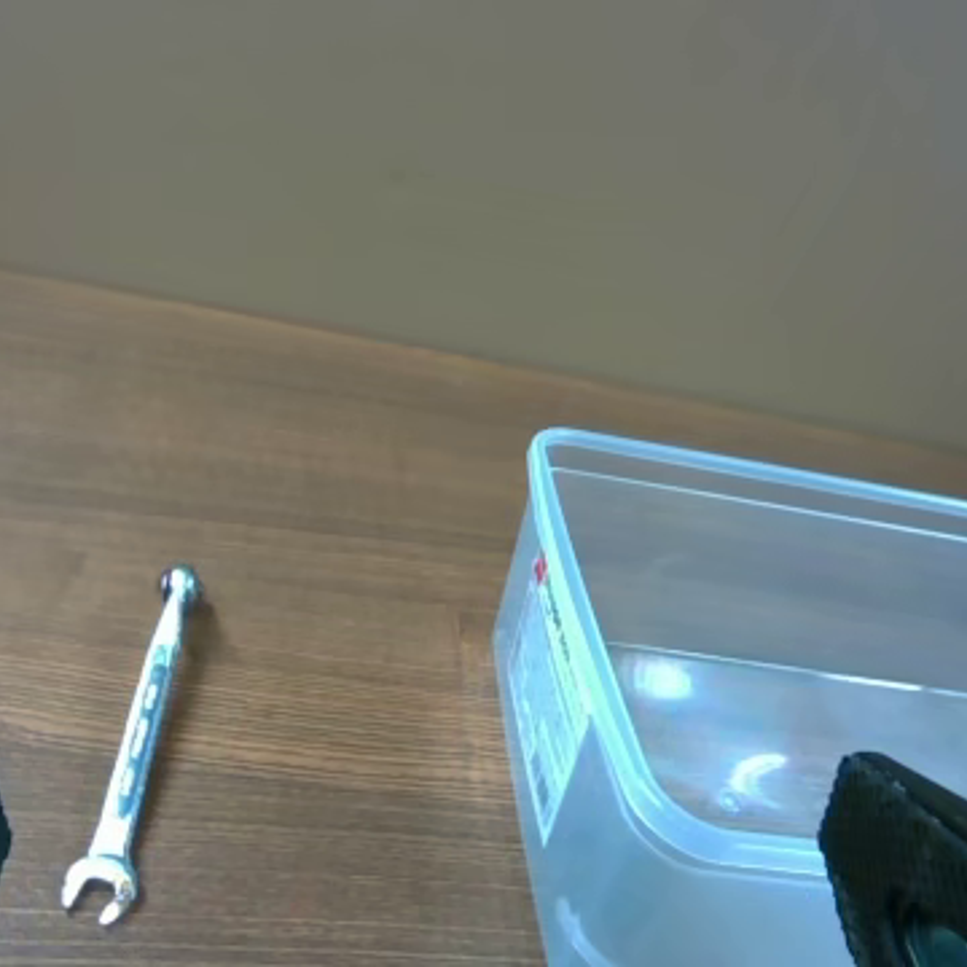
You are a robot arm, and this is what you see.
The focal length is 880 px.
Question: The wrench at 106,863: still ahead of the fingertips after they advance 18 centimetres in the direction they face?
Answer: No.

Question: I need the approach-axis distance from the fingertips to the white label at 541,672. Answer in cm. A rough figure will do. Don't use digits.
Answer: Fifteen centimetres.

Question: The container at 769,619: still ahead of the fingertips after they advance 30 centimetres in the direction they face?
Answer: No.

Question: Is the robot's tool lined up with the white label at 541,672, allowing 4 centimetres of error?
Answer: No.

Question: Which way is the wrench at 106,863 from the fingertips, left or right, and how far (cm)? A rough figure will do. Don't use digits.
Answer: Left: nine centimetres.

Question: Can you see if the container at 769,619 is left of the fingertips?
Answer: No.

